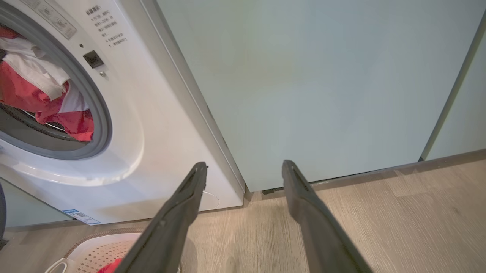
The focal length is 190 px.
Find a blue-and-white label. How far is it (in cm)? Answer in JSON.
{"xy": [73, 212], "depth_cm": 59.7}
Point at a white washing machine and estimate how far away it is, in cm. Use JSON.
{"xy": [107, 179], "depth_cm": 46.4}
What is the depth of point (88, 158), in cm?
43.2
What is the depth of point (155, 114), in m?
0.316
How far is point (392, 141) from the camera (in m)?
0.379
